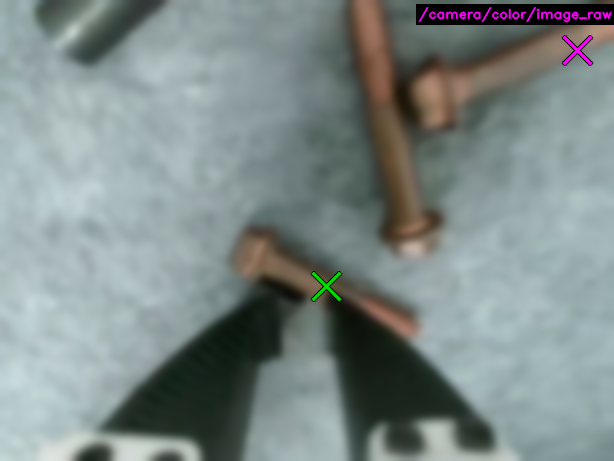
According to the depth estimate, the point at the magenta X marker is 11.2 centimeters from the camera.
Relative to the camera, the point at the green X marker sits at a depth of 14.7 centimeters.
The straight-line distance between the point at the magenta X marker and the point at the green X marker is 9.7 centimeters.
